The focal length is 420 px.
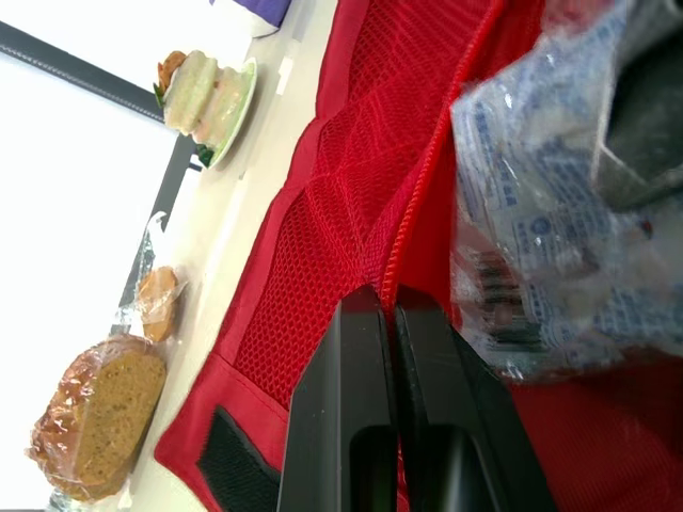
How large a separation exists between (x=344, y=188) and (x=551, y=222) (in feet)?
0.256

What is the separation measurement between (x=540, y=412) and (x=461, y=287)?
0.032 metres

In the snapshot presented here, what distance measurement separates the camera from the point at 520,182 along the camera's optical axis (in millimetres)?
83

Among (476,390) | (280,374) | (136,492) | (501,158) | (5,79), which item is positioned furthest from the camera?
(5,79)

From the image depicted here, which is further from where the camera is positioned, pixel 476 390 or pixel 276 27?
pixel 276 27

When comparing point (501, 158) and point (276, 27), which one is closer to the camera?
point (501, 158)

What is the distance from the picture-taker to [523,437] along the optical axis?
0.193ft

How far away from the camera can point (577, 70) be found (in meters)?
0.074

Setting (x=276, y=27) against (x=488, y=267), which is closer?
(x=488, y=267)

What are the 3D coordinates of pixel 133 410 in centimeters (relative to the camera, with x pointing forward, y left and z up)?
(34.3, 17.3, -12.7)

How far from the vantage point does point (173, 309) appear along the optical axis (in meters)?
0.381

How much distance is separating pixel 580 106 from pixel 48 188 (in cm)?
73.6

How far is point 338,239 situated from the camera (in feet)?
0.440

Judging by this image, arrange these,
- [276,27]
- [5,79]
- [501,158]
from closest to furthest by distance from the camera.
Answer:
[501,158], [276,27], [5,79]

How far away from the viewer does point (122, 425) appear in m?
0.336

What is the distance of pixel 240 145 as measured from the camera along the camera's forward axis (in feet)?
1.278

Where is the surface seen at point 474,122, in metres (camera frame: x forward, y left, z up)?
(0.091, -0.028, 0.029)

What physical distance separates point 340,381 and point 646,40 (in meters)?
0.072

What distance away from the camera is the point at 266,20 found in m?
0.414

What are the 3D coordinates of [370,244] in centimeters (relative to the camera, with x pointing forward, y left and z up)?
(10.9, -0.7, 0.3)

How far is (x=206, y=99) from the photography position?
0.389 metres

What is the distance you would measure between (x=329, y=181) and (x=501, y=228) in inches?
3.15

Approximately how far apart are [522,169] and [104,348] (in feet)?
1.175
